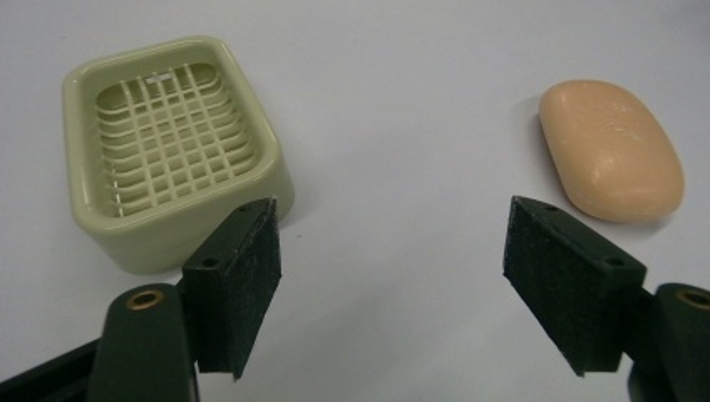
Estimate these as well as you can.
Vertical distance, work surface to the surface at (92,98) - 2.3 cm
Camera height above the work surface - 14.8 cm
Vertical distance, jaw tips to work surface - 5.1 cm
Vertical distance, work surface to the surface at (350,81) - 0.0 cm
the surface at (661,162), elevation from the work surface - 2.3 cm
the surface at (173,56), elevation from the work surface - 2.7 cm
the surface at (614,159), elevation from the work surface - 2.3 cm
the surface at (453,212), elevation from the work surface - 0.0 cm
